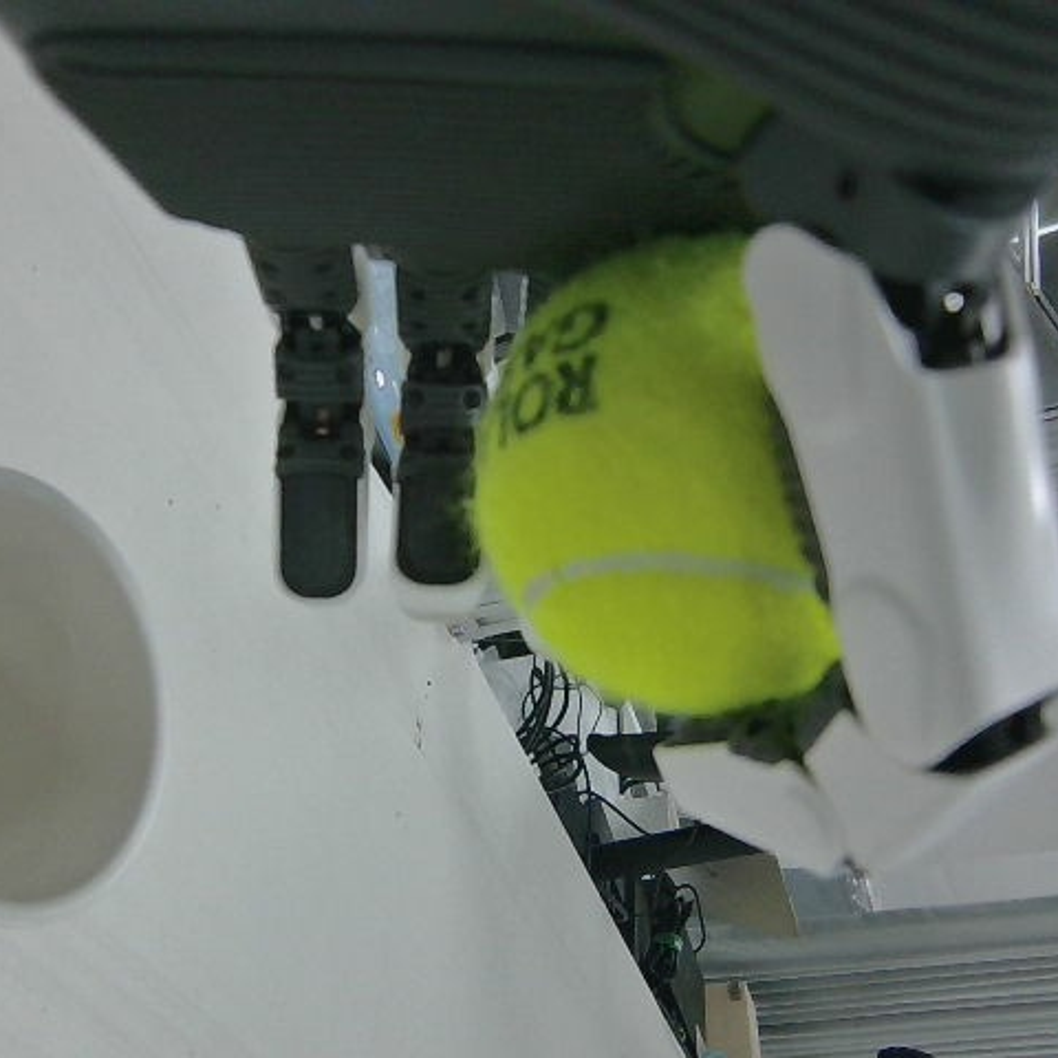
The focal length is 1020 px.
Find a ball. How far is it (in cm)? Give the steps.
Position in the image: (638, 527)
Endpoints: (584, 274), (686, 712)
Apparent size = √((686 − 584)² + (712 − 274)²) = 450 px
Actual size ≈ 4.8 cm
Depth = focal length × actual size / apparent size = 1020 × 4.8 / 450 = 10.9 cm
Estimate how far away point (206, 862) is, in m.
0.404
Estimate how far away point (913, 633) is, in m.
0.083
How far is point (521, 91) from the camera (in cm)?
8.0
